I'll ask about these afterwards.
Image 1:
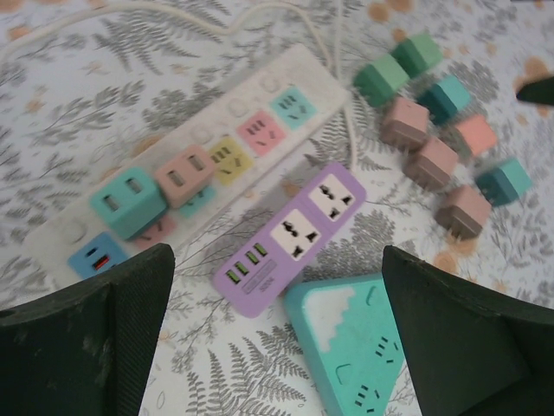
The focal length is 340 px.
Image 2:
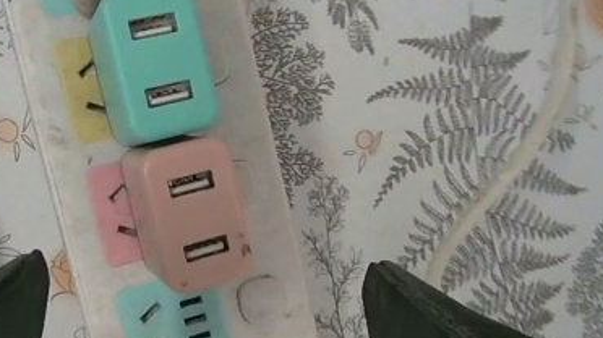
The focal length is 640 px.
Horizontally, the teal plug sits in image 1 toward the left.
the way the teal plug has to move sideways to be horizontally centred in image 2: right.
